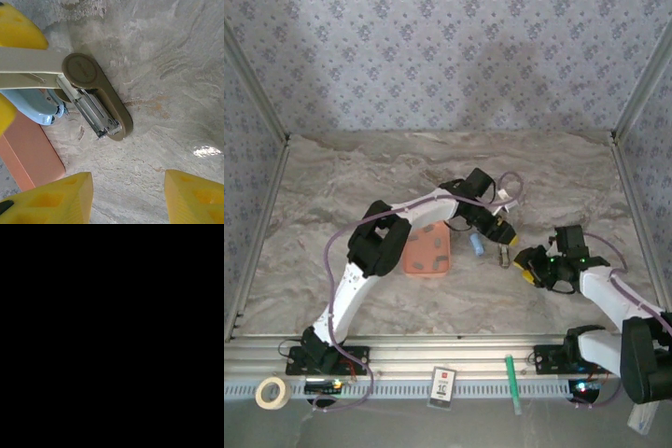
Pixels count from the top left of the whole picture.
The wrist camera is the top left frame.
Q1. I'm aiming for the orange tray at (30, 154): left or right from here? Tell me briefly.
A1. From what I can see, left.

Q2. pointing at the stapler at (98, 107): required horizontal and vertical move
Answer in a sentence.
A2. Jog 2.0cm left and 1.9cm up.

Q3. Determine if the end effector, advanced 20cm along its pointing direction, would still be short of the orange tray at (30, 154). Write 1 for yes and 0 for no.
A3. 0

Q4. depth of the stapler at (98, 107)
Tell me briefly.
A4. Depth: 12.4cm.

